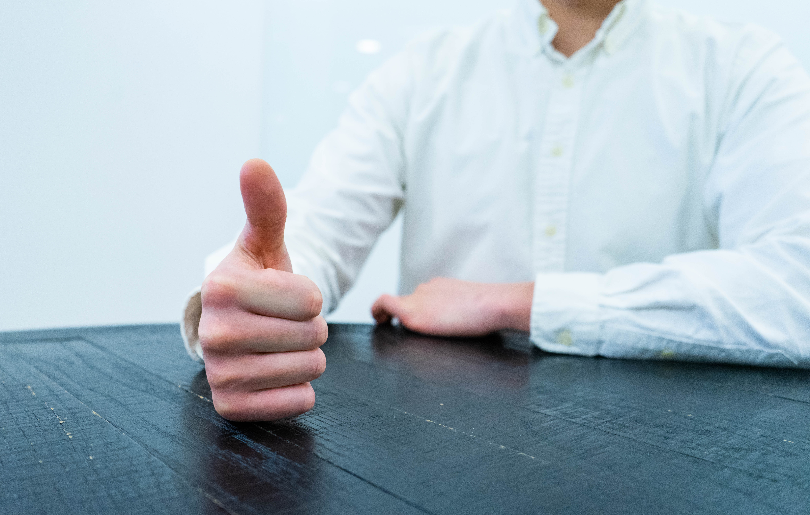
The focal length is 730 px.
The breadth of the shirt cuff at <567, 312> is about 8.0 centimetres.
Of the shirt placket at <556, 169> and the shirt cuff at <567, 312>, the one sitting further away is the shirt placket.
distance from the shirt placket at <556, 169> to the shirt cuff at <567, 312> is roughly 33.3 centimetres
